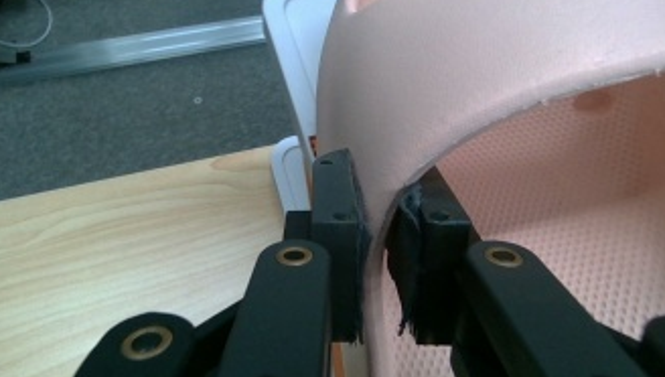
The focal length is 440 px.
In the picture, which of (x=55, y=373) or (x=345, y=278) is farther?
(x=55, y=373)

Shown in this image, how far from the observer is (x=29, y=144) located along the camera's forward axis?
3.311ft

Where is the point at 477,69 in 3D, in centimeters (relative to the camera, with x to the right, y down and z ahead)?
(2.7, -2.2, 8.3)

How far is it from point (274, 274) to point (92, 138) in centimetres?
111.9

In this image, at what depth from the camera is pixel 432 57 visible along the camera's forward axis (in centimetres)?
9.0

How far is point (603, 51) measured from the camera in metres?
0.076

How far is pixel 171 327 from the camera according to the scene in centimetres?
6.2

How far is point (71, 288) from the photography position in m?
0.302

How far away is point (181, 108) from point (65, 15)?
0.432 m

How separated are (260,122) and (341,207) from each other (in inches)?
40.76

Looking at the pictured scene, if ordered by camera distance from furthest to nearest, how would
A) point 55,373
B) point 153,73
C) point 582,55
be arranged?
point 153,73
point 55,373
point 582,55

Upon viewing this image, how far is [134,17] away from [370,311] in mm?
1302

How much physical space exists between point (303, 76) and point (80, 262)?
0.232 m

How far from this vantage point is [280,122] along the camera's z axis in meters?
1.096

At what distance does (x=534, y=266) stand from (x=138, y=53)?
1.235 metres

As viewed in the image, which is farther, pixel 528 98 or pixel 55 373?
pixel 55 373

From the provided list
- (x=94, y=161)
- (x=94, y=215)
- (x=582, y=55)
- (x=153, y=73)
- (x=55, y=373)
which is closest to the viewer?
(x=582, y=55)

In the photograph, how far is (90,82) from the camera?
3.560 feet

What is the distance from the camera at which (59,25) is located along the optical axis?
1.134 metres

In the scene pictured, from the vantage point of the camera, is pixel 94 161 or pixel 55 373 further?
pixel 94 161

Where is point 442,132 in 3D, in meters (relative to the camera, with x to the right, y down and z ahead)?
(0.021, -0.011, 0.083)

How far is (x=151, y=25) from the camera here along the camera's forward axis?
1.164 metres

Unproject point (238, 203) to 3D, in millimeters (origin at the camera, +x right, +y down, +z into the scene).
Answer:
(-72, 12, 338)
